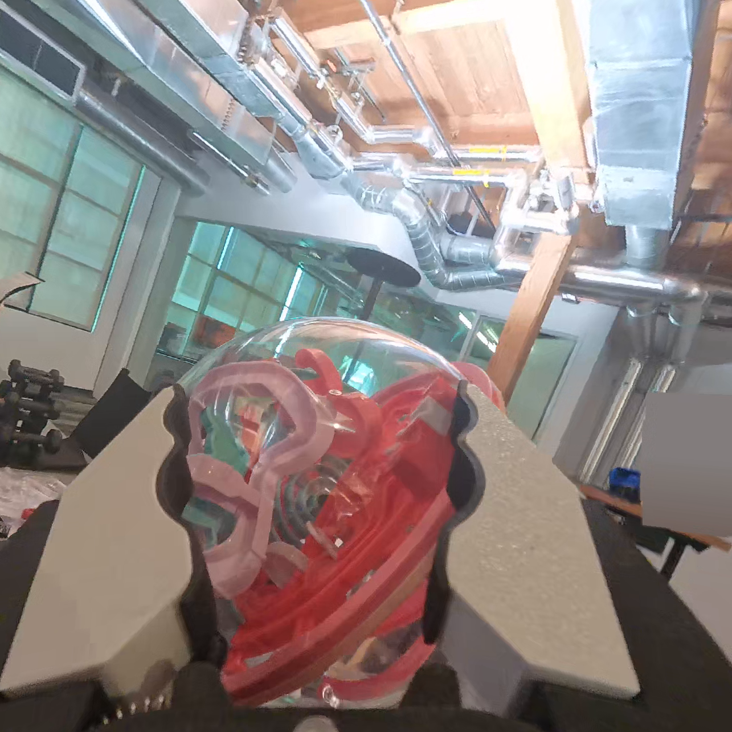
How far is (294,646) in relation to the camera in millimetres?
111

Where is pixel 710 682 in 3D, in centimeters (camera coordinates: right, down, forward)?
(4.4, 4.2, 5.9)

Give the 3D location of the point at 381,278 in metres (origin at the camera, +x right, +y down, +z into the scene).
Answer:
(0.050, -0.435, 2.563)

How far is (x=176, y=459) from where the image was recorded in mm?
94

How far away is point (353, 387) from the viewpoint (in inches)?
6.16

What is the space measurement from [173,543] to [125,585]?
0.033 ft

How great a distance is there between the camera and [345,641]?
0.359 ft

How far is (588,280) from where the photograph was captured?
130.47 inches

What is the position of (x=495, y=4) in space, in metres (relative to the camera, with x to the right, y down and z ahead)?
(0.563, -1.637, 2.480)

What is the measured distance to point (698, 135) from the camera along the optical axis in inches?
89.89

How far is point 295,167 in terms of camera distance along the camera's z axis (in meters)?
4.697

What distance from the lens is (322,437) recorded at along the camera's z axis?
0.461ft

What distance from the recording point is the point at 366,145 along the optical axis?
404.9 cm
